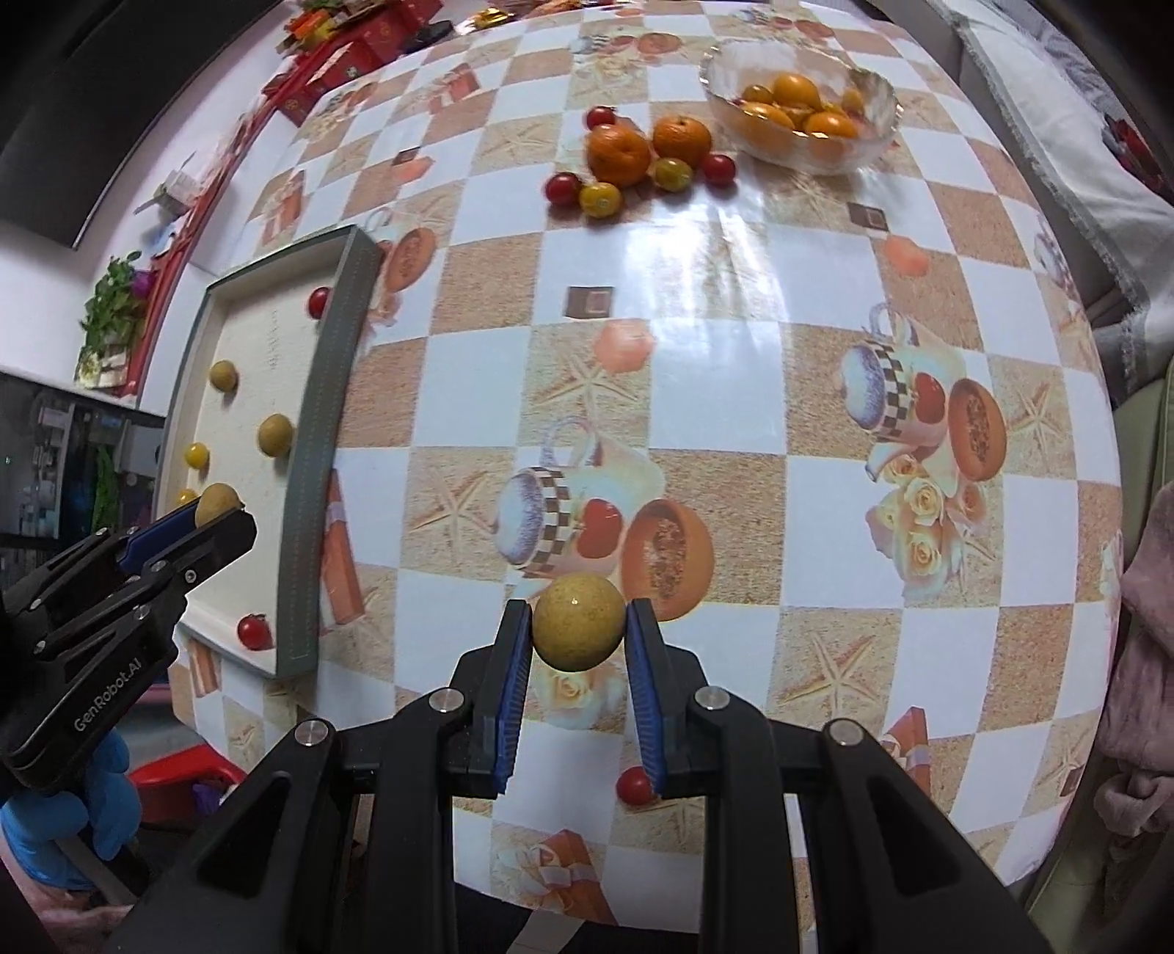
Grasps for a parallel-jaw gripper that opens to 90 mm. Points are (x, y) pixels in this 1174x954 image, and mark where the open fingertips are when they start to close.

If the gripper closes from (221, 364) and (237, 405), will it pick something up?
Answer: Yes

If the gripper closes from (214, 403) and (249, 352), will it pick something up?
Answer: Yes

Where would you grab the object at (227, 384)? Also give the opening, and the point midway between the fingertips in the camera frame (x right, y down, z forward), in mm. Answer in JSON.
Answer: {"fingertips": [[221, 406], [241, 352]], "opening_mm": 47, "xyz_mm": [-282, -100, 280]}

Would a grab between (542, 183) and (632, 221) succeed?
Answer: Yes

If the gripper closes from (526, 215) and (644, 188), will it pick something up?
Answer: No

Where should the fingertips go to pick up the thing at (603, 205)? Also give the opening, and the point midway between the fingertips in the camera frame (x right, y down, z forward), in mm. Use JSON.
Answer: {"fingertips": [[539, 186], [635, 219]], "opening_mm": 72, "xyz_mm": [5, -176, 222]}

